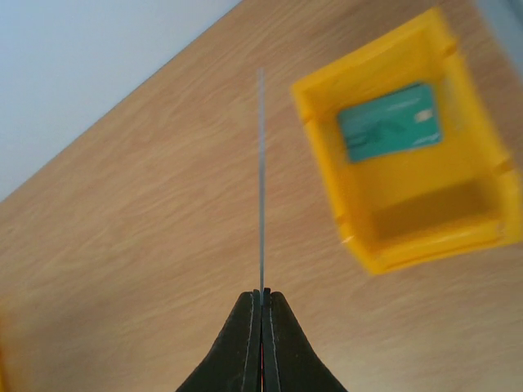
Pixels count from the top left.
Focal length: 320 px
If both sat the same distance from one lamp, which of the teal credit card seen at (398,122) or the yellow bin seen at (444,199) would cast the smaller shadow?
The teal credit card.
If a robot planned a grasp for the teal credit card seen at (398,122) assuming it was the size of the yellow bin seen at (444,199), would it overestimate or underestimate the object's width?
Overestimate.
